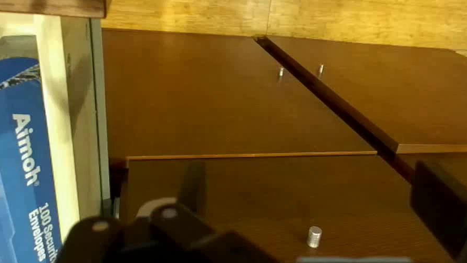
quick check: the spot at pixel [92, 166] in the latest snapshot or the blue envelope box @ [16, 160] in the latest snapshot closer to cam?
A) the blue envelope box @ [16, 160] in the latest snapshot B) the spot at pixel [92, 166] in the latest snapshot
A)

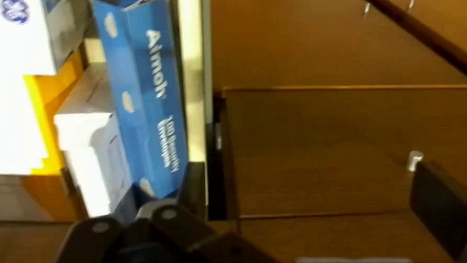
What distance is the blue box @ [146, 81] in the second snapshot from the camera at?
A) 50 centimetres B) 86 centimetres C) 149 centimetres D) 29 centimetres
D)

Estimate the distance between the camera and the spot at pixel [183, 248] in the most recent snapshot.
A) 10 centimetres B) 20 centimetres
A)

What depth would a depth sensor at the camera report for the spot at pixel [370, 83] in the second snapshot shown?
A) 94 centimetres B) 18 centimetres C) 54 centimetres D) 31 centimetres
C)

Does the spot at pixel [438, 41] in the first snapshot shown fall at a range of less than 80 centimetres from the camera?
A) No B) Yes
A)

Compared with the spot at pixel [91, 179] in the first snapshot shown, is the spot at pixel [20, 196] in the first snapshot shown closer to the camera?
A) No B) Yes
B)

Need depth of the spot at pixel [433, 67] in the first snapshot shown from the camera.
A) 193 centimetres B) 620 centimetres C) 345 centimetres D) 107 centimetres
D)

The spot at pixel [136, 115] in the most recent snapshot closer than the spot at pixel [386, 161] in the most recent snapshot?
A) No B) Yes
B)

